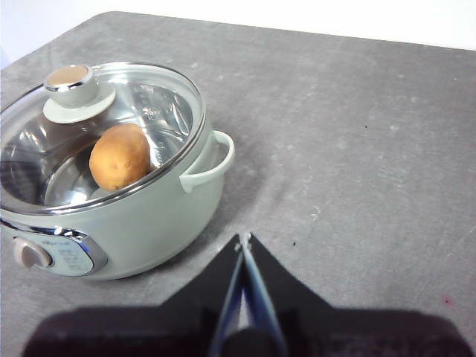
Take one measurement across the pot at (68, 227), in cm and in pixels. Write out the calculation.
Physical span ≈ 25.9 cm
Opposite edges: (117, 62), (117, 277)
Span in the image = 277 − 62 = 215 px
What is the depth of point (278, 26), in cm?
78.4
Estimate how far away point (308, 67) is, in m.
0.65
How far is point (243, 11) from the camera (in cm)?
79.5
